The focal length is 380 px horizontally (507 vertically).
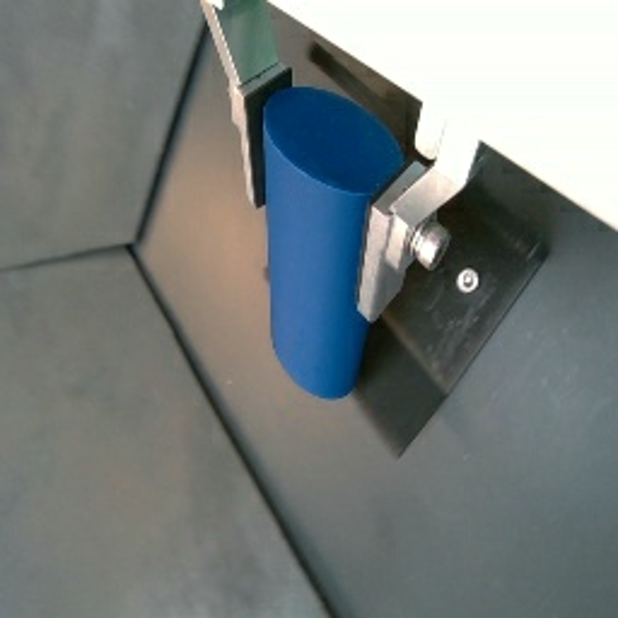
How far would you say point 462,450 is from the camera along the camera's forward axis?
0.712 ft

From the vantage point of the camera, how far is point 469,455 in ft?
0.70

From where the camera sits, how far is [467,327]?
206 millimetres

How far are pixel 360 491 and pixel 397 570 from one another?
0.04 m

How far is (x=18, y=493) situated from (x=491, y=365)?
0.36m

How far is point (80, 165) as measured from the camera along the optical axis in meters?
0.36

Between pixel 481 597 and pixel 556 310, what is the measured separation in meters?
0.13

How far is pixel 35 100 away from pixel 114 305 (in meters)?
0.15

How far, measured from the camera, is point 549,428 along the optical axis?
19.1 cm

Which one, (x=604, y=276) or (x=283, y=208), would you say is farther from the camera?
(x=604, y=276)

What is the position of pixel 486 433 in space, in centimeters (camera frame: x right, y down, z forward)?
(10.3, 5.2, 20.9)

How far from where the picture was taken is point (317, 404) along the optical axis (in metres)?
0.27

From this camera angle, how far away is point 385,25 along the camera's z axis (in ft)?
0.22

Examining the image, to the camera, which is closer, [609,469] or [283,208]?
[283,208]

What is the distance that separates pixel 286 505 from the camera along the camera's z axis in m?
0.29

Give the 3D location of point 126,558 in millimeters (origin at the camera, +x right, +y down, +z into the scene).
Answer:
(-133, 142, 283)

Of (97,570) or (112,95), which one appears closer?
(97,570)

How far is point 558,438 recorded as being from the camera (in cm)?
18.9

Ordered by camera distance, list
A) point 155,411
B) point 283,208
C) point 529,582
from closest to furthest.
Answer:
point 283,208 → point 529,582 → point 155,411

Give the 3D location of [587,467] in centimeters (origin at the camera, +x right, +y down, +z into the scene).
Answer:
(14.0, 5.8, 18.3)

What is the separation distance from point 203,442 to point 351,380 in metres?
0.18

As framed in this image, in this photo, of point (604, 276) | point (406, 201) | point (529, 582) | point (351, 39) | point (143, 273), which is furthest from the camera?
point (143, 273)

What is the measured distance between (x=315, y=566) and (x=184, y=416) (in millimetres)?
141
